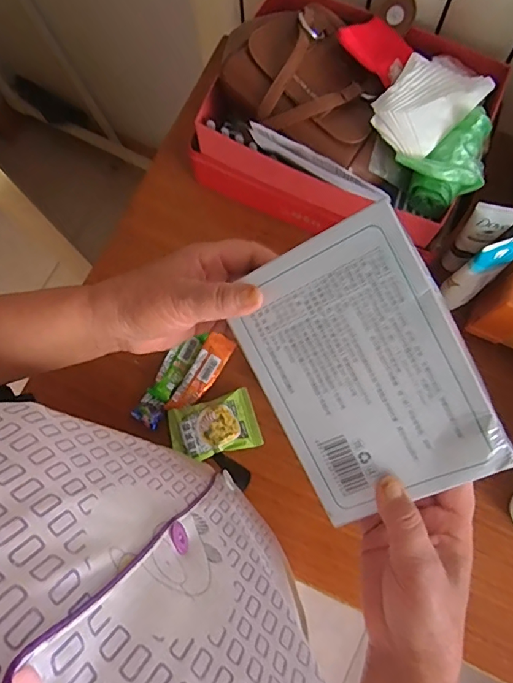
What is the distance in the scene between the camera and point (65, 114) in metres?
1.448

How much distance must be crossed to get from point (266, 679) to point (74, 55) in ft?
5.032

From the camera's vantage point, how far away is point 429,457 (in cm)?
30.6

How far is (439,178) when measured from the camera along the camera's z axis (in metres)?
0.459

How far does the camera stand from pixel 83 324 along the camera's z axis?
1.072 feet

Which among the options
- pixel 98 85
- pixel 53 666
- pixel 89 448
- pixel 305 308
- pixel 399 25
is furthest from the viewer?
pixel 98 85

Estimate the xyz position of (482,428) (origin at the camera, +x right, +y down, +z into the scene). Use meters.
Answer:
(0.136, 0.052, 0.292)

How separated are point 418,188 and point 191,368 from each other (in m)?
0.302

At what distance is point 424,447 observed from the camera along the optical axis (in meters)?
0.307

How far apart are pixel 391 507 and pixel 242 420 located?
25.4 cm

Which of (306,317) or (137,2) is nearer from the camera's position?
(306,317)

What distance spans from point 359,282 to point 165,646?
214mm

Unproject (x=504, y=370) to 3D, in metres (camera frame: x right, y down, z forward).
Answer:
(0.281, 0.033, 0.549)

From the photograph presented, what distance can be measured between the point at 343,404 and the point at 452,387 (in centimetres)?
6.7

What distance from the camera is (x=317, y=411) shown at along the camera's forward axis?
1.045 ft

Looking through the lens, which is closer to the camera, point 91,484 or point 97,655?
point 97,655

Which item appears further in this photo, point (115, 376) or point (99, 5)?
point (99, 5)

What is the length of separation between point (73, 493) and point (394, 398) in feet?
0.634

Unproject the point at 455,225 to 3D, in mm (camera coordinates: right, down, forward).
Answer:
(217, -126, 528)

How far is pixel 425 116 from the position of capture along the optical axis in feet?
1.489

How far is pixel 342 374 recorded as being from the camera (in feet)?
1.020

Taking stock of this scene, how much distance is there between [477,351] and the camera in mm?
570

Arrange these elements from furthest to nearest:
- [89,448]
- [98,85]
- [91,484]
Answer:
1. [98,85]
2. [89,448]
3. [91,484]
